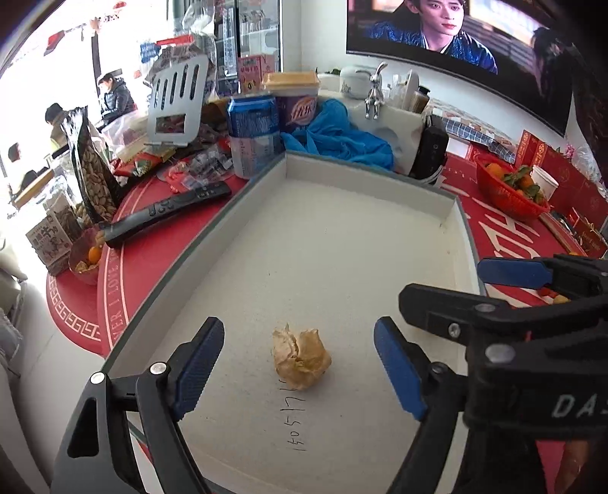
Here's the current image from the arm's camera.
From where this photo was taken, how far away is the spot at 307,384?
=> 4.4 in
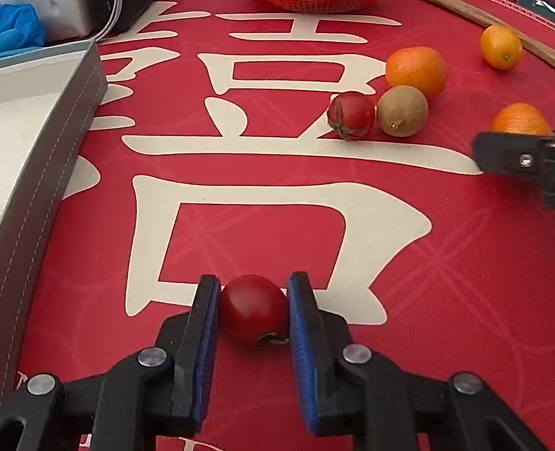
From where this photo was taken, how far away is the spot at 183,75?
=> 8.3 in
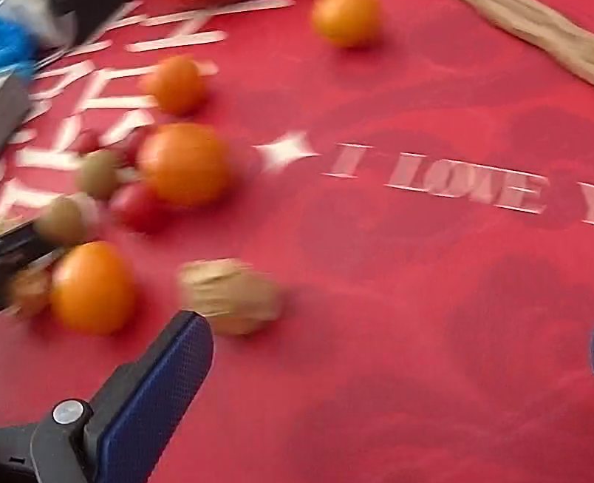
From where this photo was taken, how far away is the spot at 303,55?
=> 9.6 in
